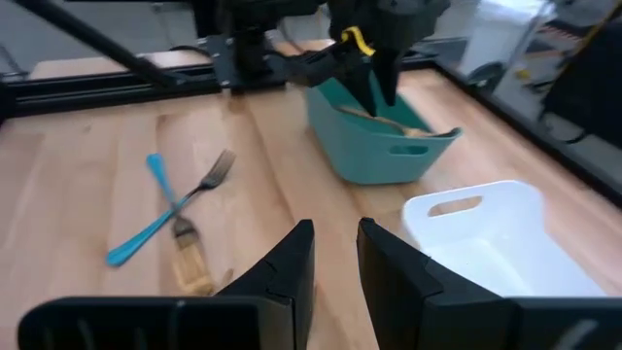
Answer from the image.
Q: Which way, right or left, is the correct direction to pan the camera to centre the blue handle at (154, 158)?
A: left
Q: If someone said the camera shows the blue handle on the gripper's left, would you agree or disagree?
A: agree
